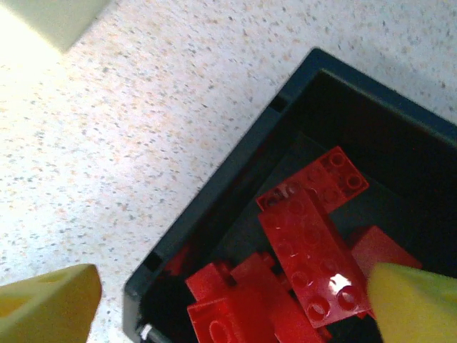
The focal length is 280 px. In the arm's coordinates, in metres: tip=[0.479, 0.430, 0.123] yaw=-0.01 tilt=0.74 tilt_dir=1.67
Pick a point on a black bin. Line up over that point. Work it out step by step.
Black bin: pixel (214, 207)
Spot straight below the gripper: (245, 268)
Offset right in the picture ≈ -0.011 m
Offset up in the picture ≈ 0.028 m
Picture right, in the arm's axes = (cos(yaw), sin(yaw)) = (cos(-0.01), sin(-0.01)) = (1.000, -0.010)
Picture up, in the arm's axes = (-sin(yaw), cos(yaw)) = (0.010, 1.000)
Move = offset right * picture right + offset up * picture up = -0.011 * (1.000, -0.010) + 0.028 * (0.010, 1.000) = (-0.011, 0.028) m
Goal = tip + move = (0.479, 0.430) + (-0.011, 0.028) = (0.468, 0.458) m
Distance to move = sqrt((-0.011)^2 + 0.028^2) = 0.030 m
Already lined up (within 0.02 m)? 0.030 >= 0.02, so no
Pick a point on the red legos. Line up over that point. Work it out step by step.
Red legos: pixel (314, 257)
Spot straight below the gripper: (245, 268)
Offset right in the picture ≈ 0.036 m
Offset up in the picture ≈ 0.005 m
Picture right, in the arm's axes = (cos(yaw), sin(yaw)) = (cos(-0.01), sin(-0.01)) = (1.000, -0.010)
Picture up, in the arm's axes = (-sin(yaw), cos(yaw)) = (0.010, 1.000)
Move = offset right * picture right + offset up * picture up = 0.036 * (1.000, -0.010) + 0.005 * (0.010, 1.000) = (0.036, 0.005) m
Goal = tip + move = (0.479, 0.430) + (0.036, 0.005) = (0.515, 0.435) m
Distance to move = sqrt(0.036^2 + 0.005^2) = 0.036 m
Already lined up (within 0.02 m)? 0.036 >= 0.02, so no
